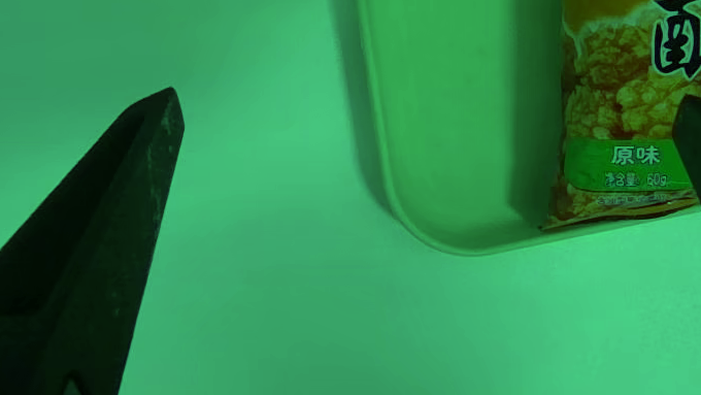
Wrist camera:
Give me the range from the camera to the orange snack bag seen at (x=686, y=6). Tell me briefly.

Somewhere near 18.5 centimetres.

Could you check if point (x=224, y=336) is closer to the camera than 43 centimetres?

yes

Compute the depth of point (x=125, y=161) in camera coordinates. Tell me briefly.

Somewhere near 10.0 centimetres.

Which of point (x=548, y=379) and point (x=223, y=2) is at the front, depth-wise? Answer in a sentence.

Point (x=223, y=2) is in front.

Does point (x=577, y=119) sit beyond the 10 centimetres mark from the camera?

yes

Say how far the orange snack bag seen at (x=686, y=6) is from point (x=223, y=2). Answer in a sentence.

It comes to 14.4 centimetres.

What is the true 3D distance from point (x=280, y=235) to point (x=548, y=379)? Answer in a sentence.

The distance is about 12.4 centimetres.

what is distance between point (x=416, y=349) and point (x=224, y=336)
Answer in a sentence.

It comes to 7.3 centimetres.

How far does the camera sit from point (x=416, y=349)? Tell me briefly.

Close to 26.2 centimetres.

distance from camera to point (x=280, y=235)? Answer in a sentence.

Its depth is about 24.3 centimetres.

